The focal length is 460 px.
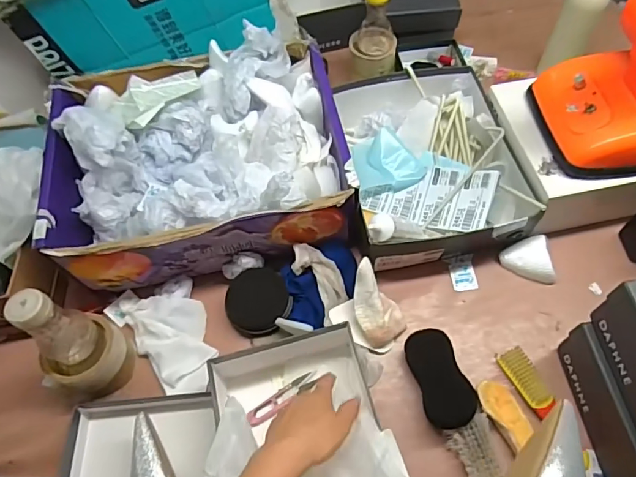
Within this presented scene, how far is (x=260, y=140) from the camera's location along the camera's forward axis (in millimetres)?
669

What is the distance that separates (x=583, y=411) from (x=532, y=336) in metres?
0.110

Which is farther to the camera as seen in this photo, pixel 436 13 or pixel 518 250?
pixel 436 13

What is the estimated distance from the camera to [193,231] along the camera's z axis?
0.587 metres

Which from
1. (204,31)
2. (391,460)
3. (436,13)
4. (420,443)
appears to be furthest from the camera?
(436,13)

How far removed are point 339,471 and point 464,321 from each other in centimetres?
27.5

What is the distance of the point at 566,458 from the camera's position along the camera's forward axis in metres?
0.363

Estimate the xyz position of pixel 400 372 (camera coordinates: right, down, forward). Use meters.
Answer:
(0.113, 0.183, 0.626)

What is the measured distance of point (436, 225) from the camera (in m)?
0.699

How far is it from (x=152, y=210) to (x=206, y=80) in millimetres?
256

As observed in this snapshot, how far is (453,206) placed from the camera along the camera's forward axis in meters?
0.694

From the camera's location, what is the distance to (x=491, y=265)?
68.2cm

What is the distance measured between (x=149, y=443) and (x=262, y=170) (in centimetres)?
37.2

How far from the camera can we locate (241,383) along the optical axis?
0.620 metres

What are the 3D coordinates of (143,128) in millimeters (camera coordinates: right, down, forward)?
(-250, -159, 691)

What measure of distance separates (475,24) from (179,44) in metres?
0.675

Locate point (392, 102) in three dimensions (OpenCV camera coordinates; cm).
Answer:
(12.9, -23.2, 78.8)

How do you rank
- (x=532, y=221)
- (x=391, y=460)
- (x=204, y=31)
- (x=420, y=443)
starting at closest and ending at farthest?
1. (x=391, y=460)
2. (x=420, y=443)
3. (x=532, y=221)
4. (x=204, y=31)

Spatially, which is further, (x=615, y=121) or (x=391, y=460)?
(x=615, y=121)

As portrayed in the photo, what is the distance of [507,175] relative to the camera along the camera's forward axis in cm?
69.3

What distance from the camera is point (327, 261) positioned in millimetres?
640

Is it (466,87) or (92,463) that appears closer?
(92,463)

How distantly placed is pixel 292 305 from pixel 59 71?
1.622 feet
